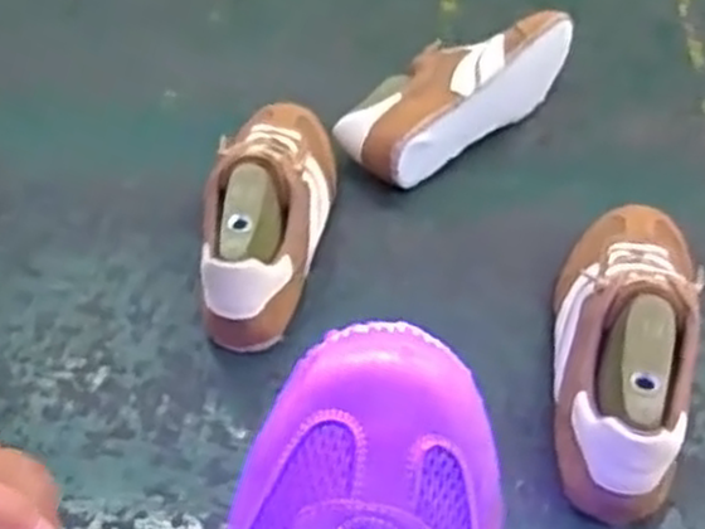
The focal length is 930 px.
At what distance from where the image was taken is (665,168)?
2.728ft

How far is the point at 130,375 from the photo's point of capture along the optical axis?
64.8cm

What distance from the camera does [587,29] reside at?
1.022m

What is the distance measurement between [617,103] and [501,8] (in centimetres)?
21.5

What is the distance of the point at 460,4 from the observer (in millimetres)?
1056

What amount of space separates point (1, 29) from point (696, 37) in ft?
2.478

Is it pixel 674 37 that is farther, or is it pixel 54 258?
pixel 674 37

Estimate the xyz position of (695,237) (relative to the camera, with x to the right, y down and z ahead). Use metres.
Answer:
(0.289, -0.023, 0.783)

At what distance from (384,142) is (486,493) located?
500 mm

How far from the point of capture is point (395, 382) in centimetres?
28.5

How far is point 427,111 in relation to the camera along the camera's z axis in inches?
30.47

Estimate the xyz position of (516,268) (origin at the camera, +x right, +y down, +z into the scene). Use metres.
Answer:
(0.134, 0.004, 0.756)

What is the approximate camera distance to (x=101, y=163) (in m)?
0.830

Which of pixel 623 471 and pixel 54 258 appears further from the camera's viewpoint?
pixel 54 258

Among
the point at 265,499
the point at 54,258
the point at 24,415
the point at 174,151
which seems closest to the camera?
the point at 265,499

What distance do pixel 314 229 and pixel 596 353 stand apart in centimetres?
25.6

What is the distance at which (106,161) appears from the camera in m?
0.830

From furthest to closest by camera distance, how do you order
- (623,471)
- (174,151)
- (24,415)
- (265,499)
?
(174,151)
(24,415)
(623,471)
(265,499)

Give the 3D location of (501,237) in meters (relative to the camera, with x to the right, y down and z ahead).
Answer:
(0.126, -0.023, 0.784)

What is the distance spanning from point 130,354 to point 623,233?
37.6 cm

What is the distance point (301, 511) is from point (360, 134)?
0.548 metres

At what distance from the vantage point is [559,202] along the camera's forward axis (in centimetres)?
81.5
